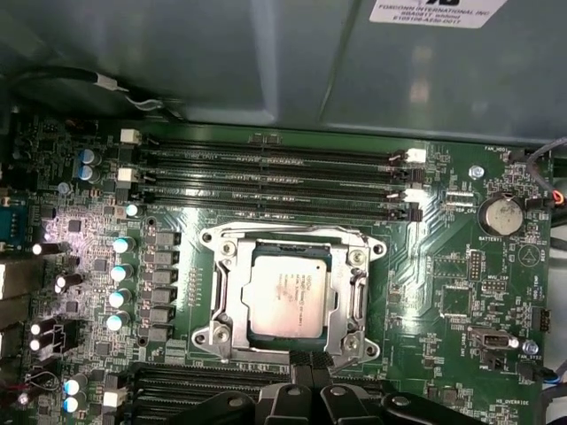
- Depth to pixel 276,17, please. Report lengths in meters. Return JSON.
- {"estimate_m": 0.10}
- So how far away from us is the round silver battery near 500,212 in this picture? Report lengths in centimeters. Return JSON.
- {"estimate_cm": 19}
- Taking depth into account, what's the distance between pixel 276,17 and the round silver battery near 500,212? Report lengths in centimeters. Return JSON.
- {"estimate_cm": 16}
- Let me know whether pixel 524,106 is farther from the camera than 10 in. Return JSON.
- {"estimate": false}
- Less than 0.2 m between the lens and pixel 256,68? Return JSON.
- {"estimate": true}
